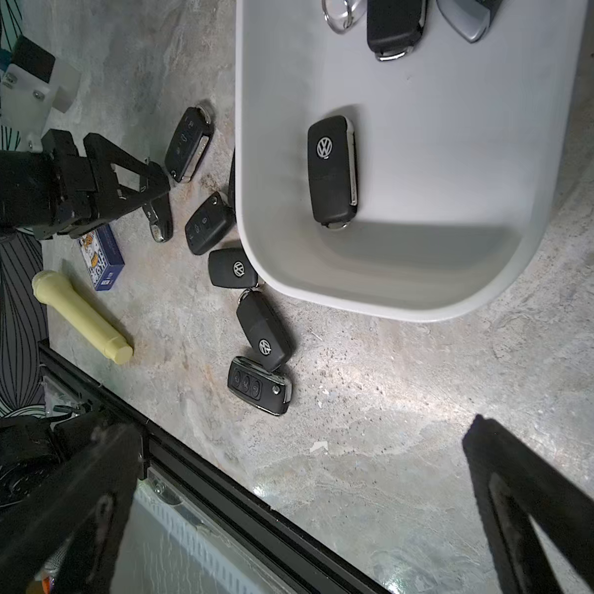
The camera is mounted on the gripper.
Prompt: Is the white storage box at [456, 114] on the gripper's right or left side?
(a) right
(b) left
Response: (a) right

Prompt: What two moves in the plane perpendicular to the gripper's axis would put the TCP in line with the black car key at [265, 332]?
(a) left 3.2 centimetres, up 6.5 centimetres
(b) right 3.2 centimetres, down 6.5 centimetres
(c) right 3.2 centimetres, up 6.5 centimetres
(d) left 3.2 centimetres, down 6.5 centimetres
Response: (d) left 3.2 centimetres, down 6.5 centimetres

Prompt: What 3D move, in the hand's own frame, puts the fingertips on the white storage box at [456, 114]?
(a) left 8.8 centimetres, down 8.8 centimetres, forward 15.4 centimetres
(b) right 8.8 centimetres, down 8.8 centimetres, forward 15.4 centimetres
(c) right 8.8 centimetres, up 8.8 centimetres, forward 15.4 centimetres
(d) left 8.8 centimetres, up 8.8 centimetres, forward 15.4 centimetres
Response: (c) right 8.8 centimetres, up 8.8 centimetres, forward 15.4 centimetres

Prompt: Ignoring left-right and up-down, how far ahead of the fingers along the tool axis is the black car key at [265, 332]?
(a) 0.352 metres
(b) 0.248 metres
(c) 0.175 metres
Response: (c) 0.175 metres

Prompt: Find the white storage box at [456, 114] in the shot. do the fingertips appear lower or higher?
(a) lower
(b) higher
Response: (a) lower

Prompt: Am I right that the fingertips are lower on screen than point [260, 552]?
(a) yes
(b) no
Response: (b) no

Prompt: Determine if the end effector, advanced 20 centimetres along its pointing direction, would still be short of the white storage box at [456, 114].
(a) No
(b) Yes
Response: (a) No

